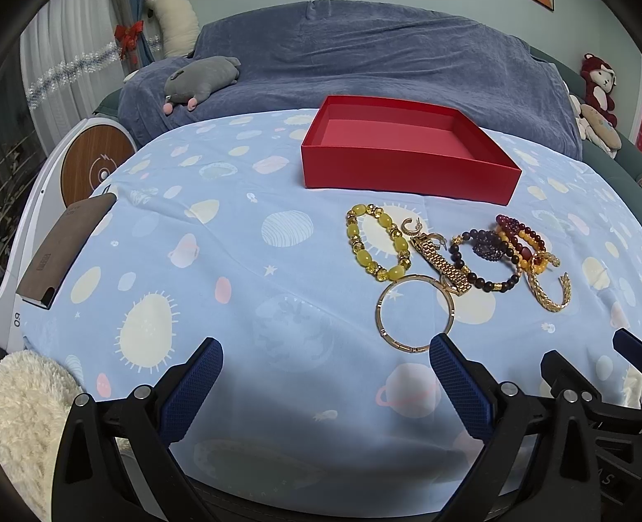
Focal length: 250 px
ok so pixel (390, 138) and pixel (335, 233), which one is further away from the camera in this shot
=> pixel (390, 138)
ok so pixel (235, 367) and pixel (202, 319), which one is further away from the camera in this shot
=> pixel (202, 319)
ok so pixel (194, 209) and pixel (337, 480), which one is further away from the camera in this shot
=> pixel (194, 209)
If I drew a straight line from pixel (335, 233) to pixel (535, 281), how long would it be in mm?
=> approx. 186 millimeters
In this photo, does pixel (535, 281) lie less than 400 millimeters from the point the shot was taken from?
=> yes
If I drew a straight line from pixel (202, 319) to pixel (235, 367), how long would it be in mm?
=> approx. 46 millimeters
